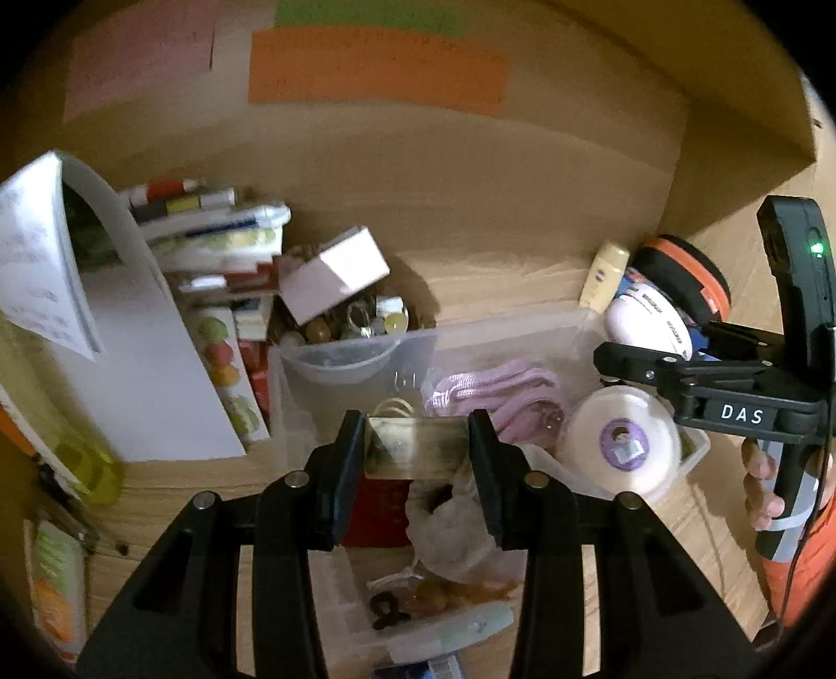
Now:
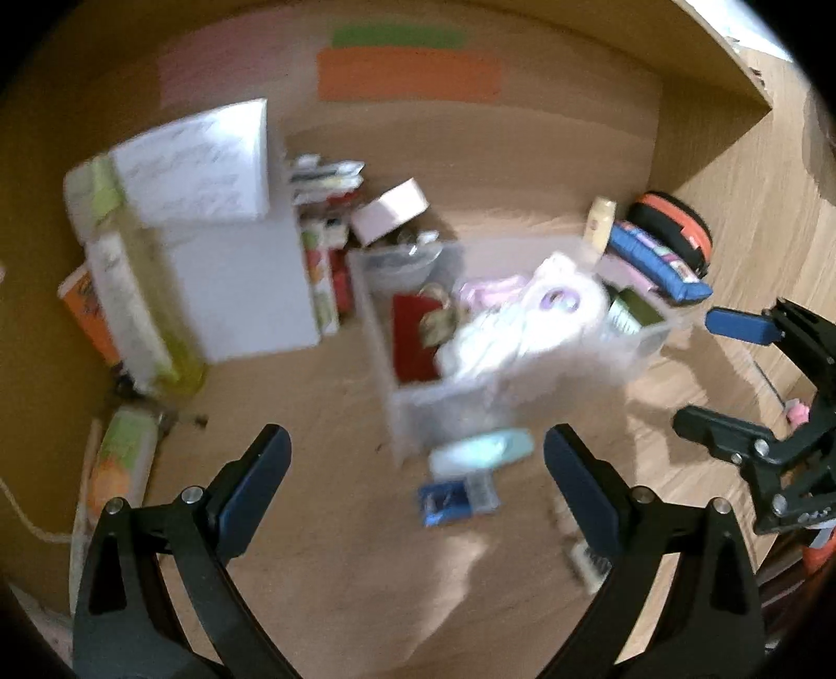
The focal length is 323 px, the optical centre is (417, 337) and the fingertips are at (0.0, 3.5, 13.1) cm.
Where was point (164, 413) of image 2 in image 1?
[84, 531]
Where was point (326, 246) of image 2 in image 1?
[238, 340]
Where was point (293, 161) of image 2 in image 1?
[197, 204]
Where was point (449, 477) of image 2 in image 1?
[410, 659]
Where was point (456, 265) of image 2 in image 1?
[425, 354]
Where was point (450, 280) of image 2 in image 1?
[418, 371]
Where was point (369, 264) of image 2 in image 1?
[301, 360]
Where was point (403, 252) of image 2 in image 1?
[348, 342]
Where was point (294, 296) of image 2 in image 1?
[205, 400]
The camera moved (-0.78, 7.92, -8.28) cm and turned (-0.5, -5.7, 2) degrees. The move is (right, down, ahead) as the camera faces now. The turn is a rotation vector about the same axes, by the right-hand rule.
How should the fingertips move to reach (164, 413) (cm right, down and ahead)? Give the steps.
Match in image 1: (84, 531)
Lens distortion: too large to triangulate
Depth by eye: about 20.7 cm
Right of the camera: about -21.6 cm
Down from the camera: about 6.5 cm
From the fingertips = (right, down, depth) - fingertips = (-21.6, 6.5, 20.7) - (0.0, 3.5, 13.1) = (-21.6, 3.0, 7.6) cm
Between the fingers? no
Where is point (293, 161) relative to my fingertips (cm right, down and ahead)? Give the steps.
Match in image 1: (197, 204)
Lens distortion: too large to triangulate
Depth by eye: about 24.9 cm
Right of the camera: about -11.4 cm
Down from the camera: about -16.2 cm
From the fingertips = (right, down, depth) - fingertips = (-11.4, -16.2, 24.9) - (0.0, 3.5, 13.1) = (-11.4, -19.7, 11.8) cm
Between the fingers? no
